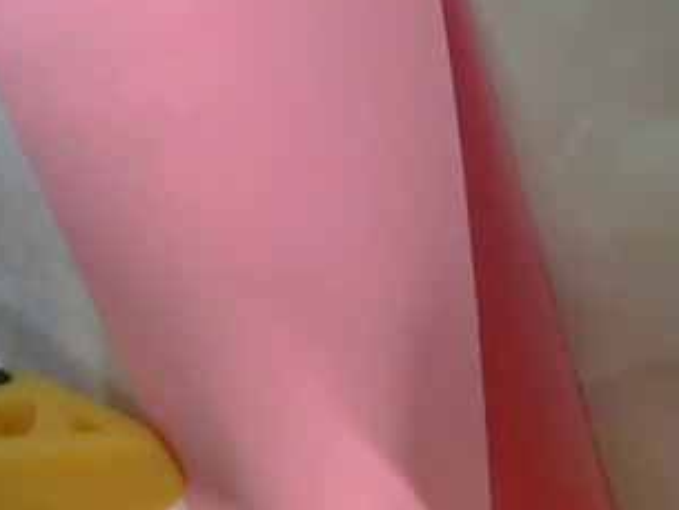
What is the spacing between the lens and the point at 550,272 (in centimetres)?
8.0

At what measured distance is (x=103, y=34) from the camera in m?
0.12

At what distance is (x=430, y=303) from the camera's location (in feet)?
0.30

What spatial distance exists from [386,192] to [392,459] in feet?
0.12

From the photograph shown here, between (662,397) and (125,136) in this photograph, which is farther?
(125,136)

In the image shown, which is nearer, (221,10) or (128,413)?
(221,10)

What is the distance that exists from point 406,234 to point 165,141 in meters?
0.04

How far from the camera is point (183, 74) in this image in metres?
0.11

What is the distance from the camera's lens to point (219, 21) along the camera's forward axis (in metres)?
0.10

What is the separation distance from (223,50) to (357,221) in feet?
0.08

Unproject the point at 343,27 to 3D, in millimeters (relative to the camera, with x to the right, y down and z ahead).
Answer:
(0, -22, 85)

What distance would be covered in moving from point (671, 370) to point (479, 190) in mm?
23

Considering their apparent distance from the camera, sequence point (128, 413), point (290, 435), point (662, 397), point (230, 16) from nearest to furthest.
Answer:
point (662, 397)
point (230, 16)
point (290, 435)
point (128, 413)

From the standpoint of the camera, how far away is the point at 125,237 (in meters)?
0.14

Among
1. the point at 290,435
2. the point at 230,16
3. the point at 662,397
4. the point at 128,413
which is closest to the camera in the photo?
the point at 662,397

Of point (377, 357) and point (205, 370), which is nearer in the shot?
point (377, 357)

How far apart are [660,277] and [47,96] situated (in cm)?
9.9

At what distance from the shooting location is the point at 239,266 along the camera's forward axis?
0.378 feet

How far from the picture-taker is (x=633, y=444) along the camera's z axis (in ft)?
0.27

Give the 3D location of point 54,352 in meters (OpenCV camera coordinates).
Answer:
(-0.057, 0.020, 0.178)

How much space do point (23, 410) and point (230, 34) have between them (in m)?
0.09

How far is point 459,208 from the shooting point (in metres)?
0.08

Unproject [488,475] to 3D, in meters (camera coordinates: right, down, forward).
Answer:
(0.016, 0.024, 0.095)
